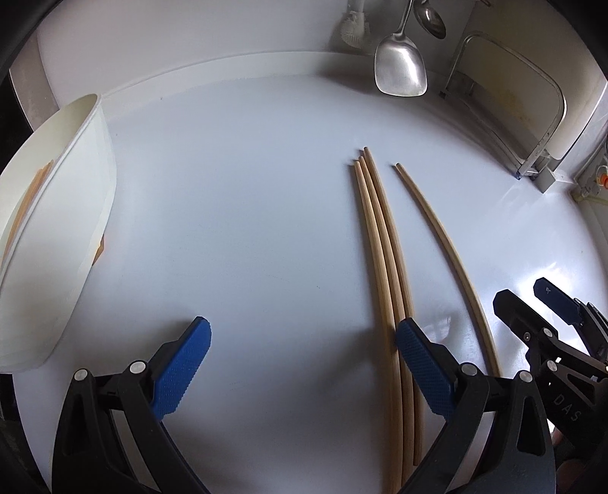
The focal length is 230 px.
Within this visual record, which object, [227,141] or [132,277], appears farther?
[227,141]

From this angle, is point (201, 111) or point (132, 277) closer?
point (132, 277)

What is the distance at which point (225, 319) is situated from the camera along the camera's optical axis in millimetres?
117

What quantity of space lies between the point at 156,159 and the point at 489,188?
344 mm

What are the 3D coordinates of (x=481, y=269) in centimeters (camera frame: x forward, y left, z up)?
(14.3, -13.8, -1.2)

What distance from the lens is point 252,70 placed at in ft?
0.818

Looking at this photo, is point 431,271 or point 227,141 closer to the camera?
point 431,271

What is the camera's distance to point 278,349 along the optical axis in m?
0.113

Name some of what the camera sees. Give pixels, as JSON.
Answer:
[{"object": "white container", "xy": [76, 213]}]

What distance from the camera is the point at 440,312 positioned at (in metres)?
0.127

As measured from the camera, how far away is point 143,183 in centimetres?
15.7

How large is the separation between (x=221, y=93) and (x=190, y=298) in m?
0.259

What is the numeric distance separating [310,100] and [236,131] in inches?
4.03

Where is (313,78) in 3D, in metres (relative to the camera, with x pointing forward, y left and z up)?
(0.265, -0.014, 0.249)

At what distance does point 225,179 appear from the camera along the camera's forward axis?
0.162 meters

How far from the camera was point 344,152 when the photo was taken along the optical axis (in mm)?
185

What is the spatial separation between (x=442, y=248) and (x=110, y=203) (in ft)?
0.830

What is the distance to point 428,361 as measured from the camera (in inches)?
2.99
